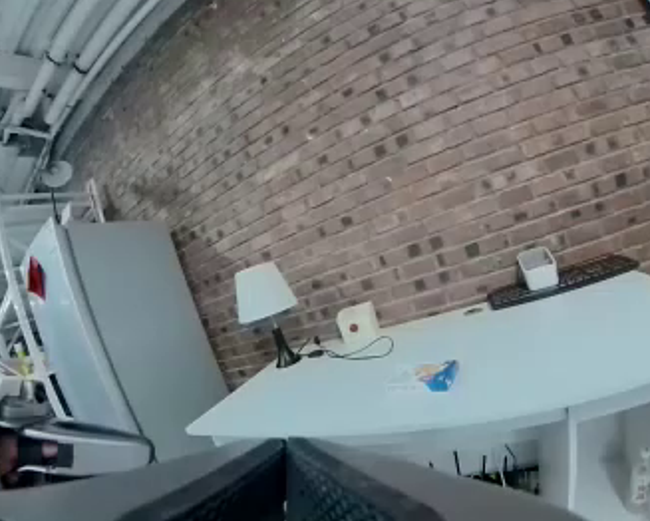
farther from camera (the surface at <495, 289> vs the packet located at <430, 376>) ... The surface at <495, 289>
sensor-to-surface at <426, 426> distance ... 42.0 cm
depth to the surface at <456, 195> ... 93.6 cm
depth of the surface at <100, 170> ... 158.5 cm
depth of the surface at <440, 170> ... 94.5 cm
